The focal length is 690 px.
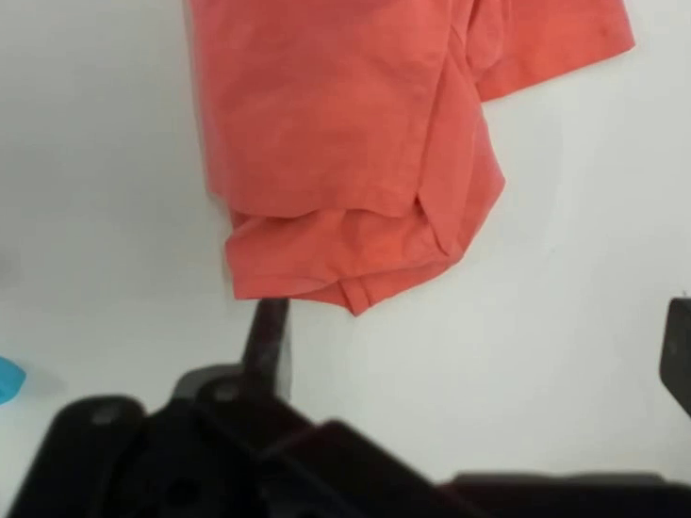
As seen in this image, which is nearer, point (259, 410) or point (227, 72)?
point (259, 410)

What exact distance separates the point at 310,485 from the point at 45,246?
448 mm

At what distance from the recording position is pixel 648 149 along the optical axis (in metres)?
0.467

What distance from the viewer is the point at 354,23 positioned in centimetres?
39.1

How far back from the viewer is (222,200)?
1.543 feet

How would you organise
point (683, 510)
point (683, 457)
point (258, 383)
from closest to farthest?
point (683, 510) → point (258, 383) → point (683, 457)

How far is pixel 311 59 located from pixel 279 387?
0.304m

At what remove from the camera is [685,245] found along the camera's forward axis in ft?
1.671

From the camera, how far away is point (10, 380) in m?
0.533

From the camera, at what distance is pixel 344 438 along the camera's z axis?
97mm

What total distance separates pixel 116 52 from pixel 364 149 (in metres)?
0.164

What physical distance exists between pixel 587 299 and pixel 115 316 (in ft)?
1.174

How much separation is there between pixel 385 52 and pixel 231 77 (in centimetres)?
9.3

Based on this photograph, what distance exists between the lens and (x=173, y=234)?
48.5cm

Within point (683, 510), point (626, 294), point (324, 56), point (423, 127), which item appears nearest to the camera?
point (683, 510)

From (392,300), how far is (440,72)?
18.3 centimetres

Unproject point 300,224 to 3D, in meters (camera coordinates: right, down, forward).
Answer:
(-0.031, -0.024, 0.472)

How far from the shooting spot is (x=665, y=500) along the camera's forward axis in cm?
9.4

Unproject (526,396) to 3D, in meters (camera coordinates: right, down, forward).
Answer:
(0.151, 0.115, 0.583)

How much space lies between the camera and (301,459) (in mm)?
92

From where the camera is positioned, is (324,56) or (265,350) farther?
(324,56)

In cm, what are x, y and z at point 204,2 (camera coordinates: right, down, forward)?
(-7.9, -14.3, 37.9)

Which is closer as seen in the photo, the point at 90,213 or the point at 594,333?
the point at 90,213
